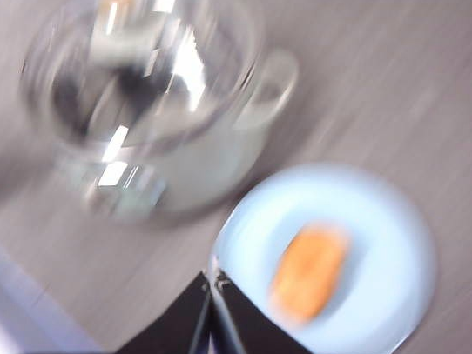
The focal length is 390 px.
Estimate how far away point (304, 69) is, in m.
0.532
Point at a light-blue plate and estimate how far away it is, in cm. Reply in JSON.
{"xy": [378, 303], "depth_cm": 37.2}
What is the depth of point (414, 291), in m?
0.361
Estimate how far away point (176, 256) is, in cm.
43.9
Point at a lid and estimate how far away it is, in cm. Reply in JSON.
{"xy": [115, 83], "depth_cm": 47.9}
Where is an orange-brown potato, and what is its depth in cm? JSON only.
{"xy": [306, 277], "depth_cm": 34.4}
